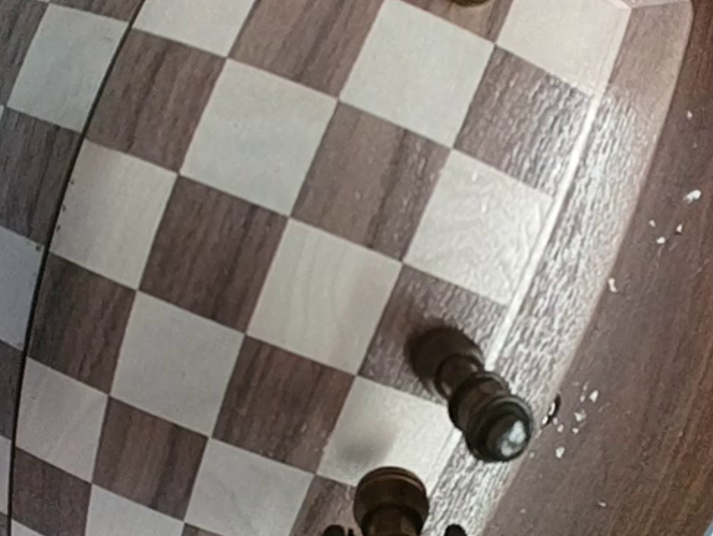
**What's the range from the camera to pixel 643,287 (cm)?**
15.0 cm or so.

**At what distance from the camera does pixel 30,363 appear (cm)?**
Roughly 11.6 cm from the viewpoint.

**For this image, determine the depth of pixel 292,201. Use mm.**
It's roughly 116 mm from the lens.

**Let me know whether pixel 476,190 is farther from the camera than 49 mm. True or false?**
True.

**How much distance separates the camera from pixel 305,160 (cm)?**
I'd say 11.5 cm.

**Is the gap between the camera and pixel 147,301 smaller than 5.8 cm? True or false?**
False.

